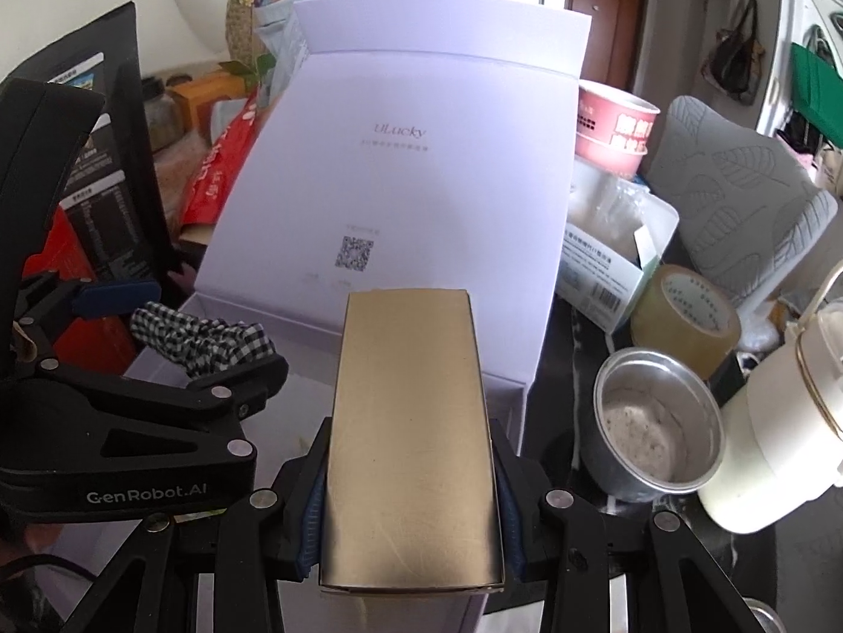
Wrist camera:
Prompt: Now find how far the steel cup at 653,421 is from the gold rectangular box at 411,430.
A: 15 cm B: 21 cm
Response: B

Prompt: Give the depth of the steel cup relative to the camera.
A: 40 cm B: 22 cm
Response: B

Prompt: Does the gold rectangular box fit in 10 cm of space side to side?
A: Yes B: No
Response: A

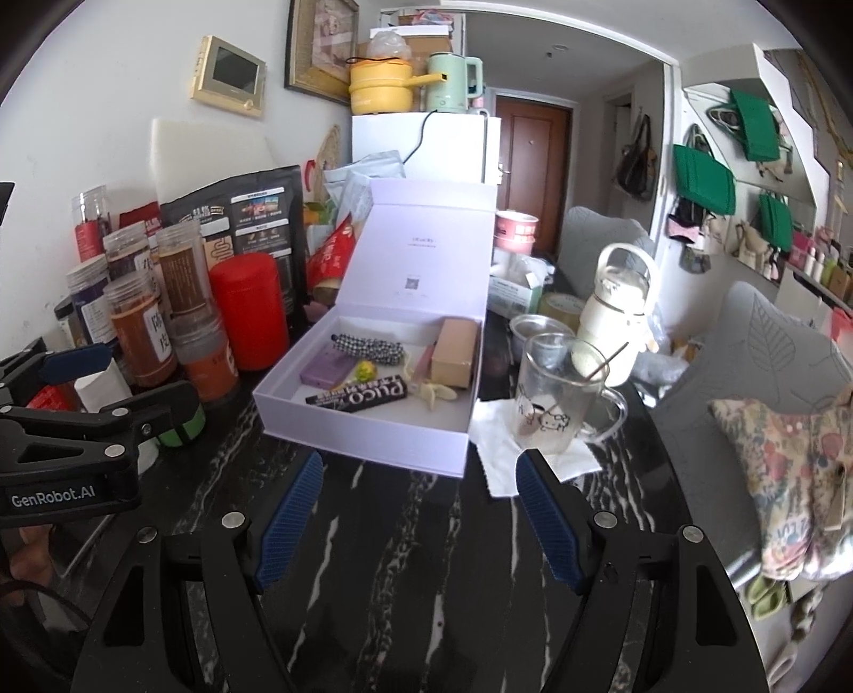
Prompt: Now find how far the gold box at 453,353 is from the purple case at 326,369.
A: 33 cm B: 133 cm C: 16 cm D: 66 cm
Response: C

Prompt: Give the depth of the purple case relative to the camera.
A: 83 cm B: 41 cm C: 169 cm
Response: B

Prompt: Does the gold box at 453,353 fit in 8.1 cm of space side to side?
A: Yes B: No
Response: A

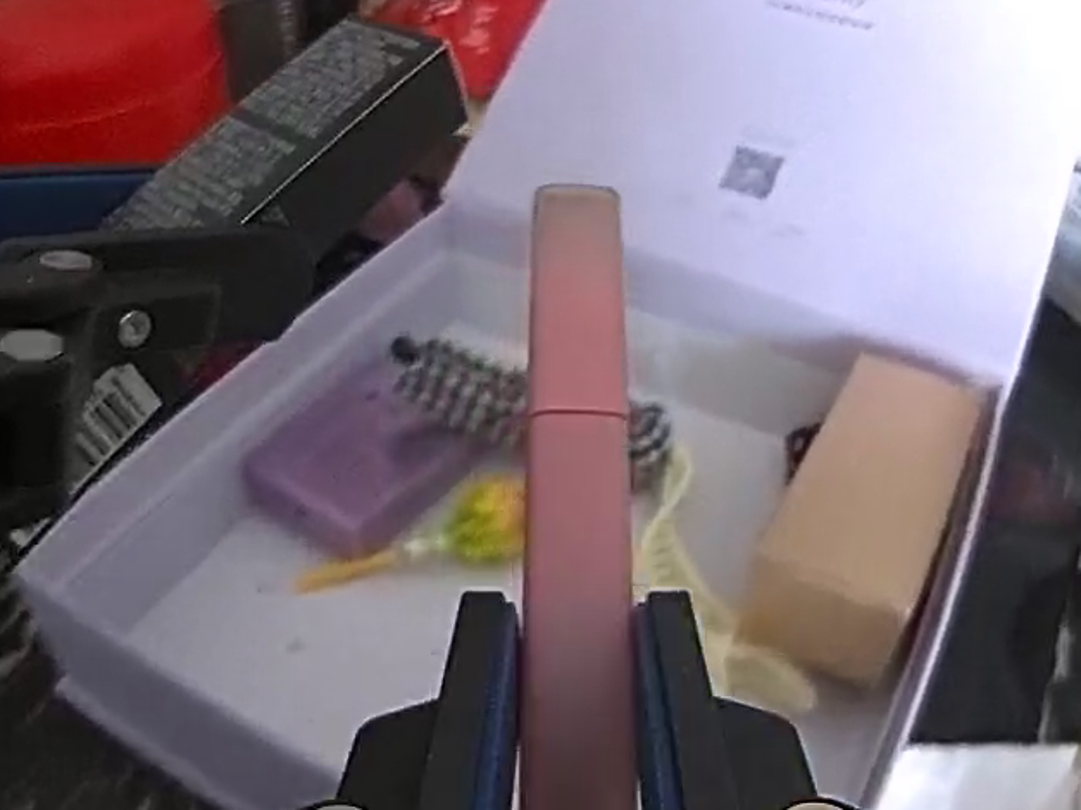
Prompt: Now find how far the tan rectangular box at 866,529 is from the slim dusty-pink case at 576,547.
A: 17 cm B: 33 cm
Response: A

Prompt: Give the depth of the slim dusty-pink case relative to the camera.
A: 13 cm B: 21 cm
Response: A

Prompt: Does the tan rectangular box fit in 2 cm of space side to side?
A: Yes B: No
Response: B

